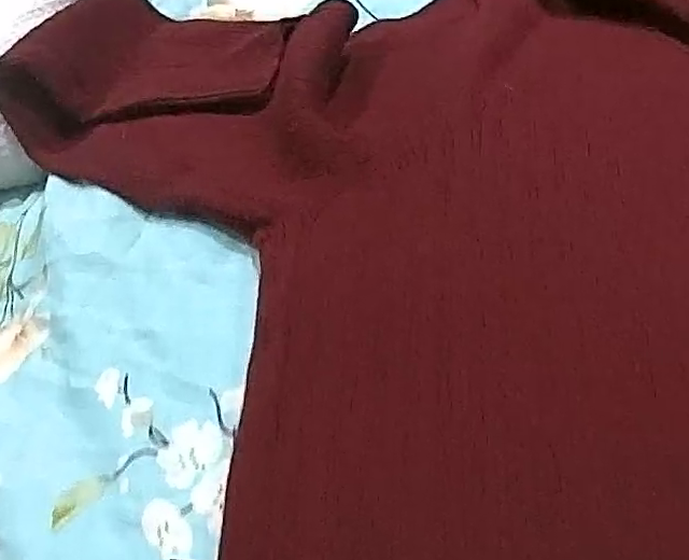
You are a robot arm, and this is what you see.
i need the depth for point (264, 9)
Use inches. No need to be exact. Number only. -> 16
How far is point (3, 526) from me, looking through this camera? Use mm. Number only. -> 233
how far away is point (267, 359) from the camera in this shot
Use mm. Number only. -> 243
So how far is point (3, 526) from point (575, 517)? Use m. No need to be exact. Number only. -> 0.22
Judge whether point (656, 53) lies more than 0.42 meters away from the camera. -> No.
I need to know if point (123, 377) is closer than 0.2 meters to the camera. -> No.
